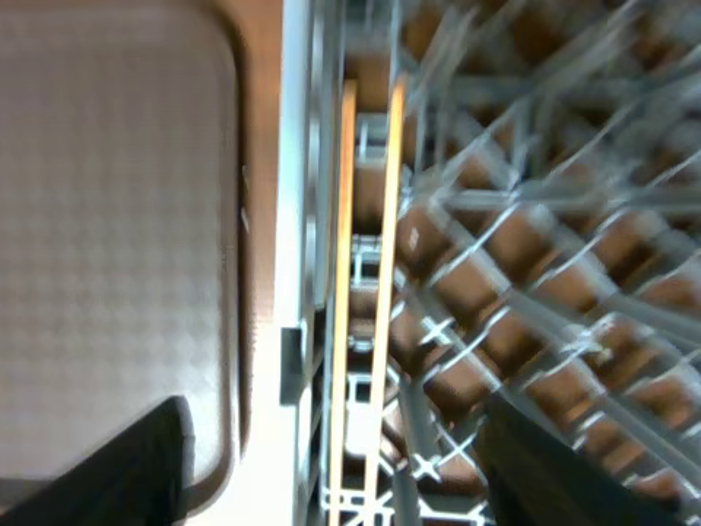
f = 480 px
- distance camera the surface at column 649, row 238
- Roughly 0.26 meters.
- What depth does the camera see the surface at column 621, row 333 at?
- Roughly 0.27 meters.
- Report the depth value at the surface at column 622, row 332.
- Roughly 0.27 meters.
